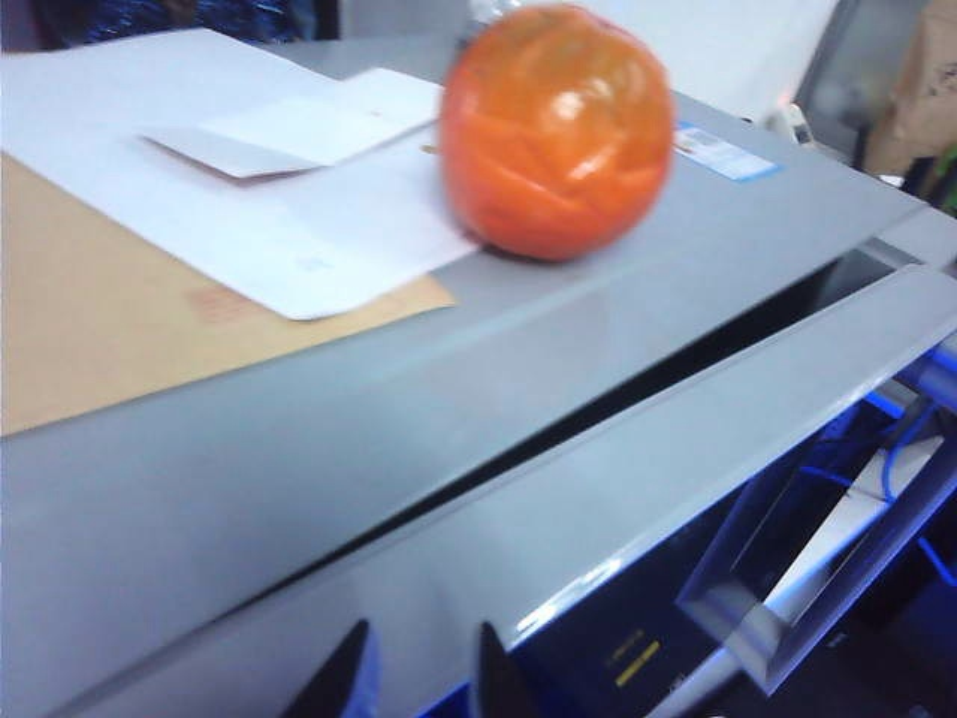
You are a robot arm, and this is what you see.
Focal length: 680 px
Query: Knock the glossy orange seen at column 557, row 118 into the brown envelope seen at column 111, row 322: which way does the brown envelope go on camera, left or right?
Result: left
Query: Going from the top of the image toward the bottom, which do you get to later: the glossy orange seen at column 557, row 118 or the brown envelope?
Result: the brown envelope
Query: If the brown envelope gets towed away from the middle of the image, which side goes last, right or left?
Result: right
